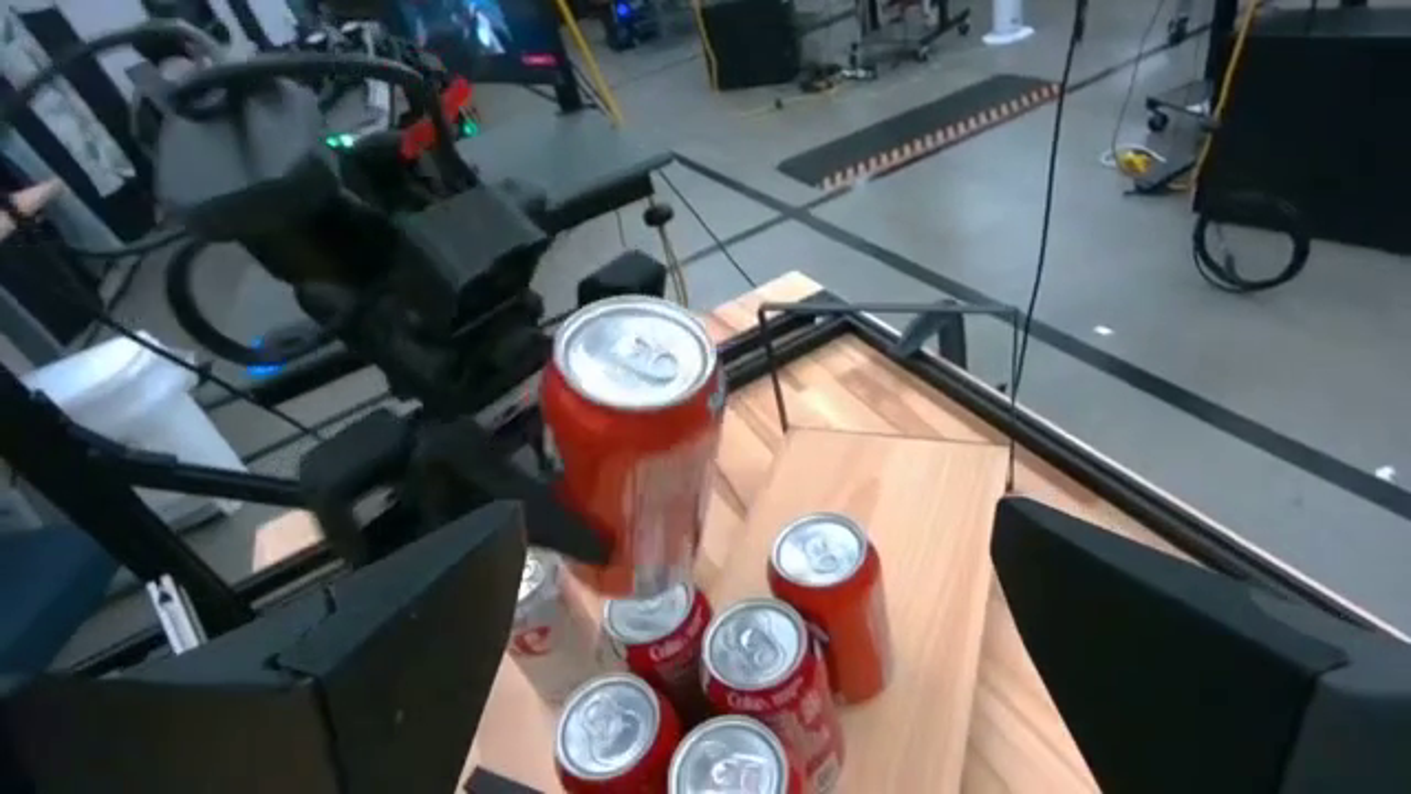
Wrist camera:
If you swept your eyes down from the top edge of the picture, which of the red can seen at x=633, y=384 or the silver Diet Coke can seen at x=552, y=636 would you come to first?
A: the red can
B: the silver Diet Coke can
Answer:
A: the red can
If a loop walks image rows from top to bottom, which of the red can seen at x=633, y=384 or the silver Diet Coke can seen at x=552, y=636 does it hit last?
A: the silver Diet Coke can
B: the red can
Answer:
A: the silver Diet Coke can
